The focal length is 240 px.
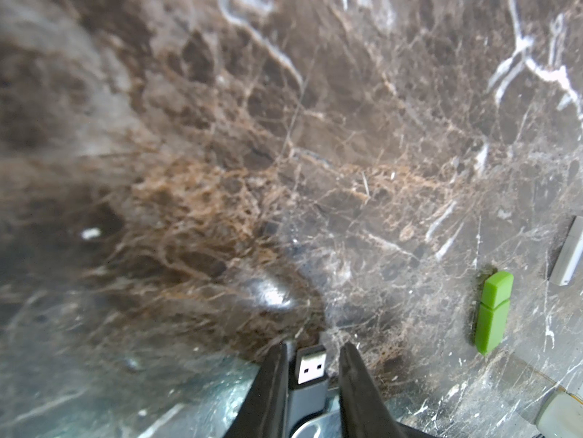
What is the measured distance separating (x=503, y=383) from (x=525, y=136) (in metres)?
0.23

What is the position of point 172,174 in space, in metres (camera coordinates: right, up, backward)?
(-0.031, 0.011, -0.067)

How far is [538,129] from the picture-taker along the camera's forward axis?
0.13 meters

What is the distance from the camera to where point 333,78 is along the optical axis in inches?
2.96

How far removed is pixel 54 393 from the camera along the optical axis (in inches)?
2.80

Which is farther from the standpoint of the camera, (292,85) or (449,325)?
(449,325)

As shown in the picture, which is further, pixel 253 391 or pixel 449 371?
pixel 449 371

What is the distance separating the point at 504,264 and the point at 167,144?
0.660ft

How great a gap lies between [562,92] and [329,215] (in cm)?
15.8

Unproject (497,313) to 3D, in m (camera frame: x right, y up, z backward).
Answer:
(0.134, -0.058, -0.148)

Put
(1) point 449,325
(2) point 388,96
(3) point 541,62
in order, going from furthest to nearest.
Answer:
(1) point 449,325, (3) point 541,62, (2) point 388,96

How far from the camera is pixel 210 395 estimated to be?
0.298 feet

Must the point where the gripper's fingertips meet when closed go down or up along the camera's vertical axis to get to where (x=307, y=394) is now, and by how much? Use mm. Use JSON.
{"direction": "down", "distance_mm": 18}

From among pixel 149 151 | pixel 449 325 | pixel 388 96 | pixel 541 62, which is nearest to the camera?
pixel 149 151

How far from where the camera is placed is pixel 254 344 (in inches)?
3.63

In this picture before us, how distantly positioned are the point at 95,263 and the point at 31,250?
1.2cm

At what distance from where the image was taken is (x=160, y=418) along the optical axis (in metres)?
0.09

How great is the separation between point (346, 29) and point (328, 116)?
24mm

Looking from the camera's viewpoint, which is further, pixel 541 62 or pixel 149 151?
pixel 541 62

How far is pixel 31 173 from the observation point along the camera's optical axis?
2.25 inches

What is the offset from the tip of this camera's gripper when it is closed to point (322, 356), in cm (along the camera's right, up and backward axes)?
(0.5, -0.4, -0.8)

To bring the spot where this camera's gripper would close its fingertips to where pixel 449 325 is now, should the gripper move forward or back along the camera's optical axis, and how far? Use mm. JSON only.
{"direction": "forward", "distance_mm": 51}

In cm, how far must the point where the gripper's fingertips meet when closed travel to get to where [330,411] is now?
3.8

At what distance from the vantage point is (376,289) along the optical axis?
4.33 inches

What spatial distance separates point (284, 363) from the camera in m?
0.09

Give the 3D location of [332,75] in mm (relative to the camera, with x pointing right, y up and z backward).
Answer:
(13, 42, -75)

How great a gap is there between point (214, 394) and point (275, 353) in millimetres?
27
